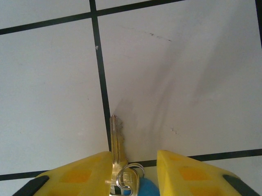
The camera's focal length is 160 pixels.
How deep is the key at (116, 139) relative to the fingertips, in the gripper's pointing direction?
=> 1.3 centimeters from the fingertips.
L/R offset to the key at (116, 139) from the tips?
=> It's 1.1 centimeters left.
